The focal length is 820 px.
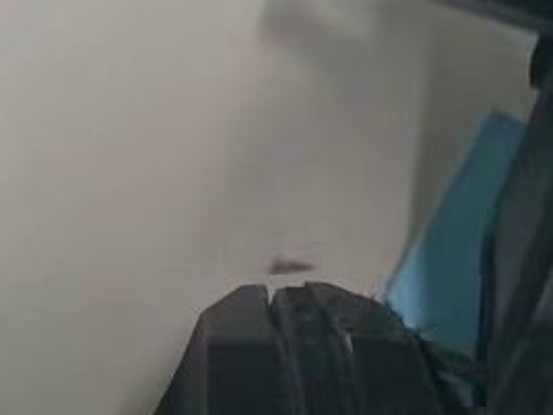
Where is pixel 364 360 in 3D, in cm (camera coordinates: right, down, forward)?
(0.7, 1.3, 6.9)

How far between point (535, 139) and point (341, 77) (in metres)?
0.050

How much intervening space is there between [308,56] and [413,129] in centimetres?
2.3

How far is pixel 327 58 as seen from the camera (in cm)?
14.8

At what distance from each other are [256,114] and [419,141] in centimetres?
2.8

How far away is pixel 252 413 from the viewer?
6.5cm

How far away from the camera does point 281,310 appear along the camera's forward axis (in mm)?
78

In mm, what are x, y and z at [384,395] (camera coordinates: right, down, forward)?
(9, 15, 66)

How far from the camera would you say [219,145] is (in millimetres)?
134

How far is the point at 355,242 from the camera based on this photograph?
12.7cm

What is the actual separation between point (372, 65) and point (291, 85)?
0.053 feet

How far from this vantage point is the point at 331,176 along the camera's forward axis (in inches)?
5.27

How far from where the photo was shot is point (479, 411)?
0.088 metres

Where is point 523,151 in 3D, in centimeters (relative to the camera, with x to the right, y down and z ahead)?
(3.0, -0.7, 10.3)

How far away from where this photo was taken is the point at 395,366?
6.9 centimetres

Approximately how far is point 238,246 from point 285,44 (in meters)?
0.044

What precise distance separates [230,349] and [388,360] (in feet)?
0.045

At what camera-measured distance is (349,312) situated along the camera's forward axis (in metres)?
0.077
